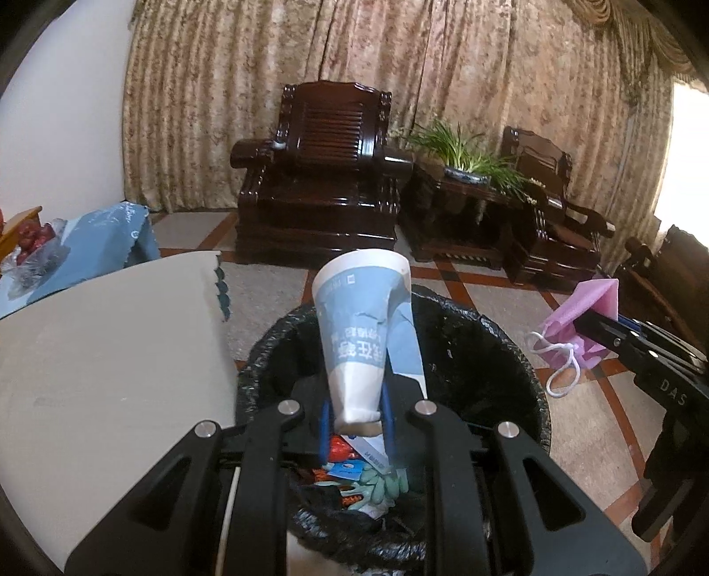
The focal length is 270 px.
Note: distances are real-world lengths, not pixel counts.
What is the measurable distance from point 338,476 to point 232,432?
13.49 inches

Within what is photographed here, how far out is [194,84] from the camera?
1.33 meters

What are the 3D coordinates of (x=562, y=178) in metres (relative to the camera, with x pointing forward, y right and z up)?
(1.705, 1.764, 0.966)

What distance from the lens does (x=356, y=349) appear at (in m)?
0.09

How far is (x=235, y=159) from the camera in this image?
104.7 centimetres

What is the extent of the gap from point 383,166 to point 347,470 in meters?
1.12

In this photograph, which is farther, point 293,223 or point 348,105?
point 348,105

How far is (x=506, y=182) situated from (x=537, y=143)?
77.5 centimetres

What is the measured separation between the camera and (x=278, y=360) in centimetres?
28.3

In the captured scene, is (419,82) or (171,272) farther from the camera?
(419,82)

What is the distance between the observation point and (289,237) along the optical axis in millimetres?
1260

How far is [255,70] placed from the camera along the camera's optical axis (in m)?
1.38

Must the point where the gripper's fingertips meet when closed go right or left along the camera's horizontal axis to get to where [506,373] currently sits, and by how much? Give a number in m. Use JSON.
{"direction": "right", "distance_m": 0.197}

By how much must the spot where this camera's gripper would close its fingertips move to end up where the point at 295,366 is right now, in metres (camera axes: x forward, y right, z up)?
(0.183, -0.074, -0.055)

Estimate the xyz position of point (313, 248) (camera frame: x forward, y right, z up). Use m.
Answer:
(1.293, -0.212, 0.206)

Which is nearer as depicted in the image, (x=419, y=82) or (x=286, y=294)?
(x=286, y=294)

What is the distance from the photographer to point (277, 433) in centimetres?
6.4

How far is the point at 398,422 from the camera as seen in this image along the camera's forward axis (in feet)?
0.23

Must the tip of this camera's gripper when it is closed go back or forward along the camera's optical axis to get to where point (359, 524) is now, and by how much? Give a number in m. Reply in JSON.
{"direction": "forward", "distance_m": 0.040}

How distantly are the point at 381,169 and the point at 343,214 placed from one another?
0.895ft

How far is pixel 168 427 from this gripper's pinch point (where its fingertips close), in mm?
230

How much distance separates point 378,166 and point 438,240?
599mm

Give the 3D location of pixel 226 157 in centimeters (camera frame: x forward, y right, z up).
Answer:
(174.9, -100.6, 103.4)

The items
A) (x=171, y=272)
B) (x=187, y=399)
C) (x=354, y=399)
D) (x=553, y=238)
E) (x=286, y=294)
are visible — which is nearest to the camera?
(x=354, y=399)

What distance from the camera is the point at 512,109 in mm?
1509

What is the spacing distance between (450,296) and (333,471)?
1134 mm

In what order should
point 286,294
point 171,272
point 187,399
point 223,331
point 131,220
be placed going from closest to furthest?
point 187,399 < point 223,331 < point 171,272 < point 131,220 < point 286,294
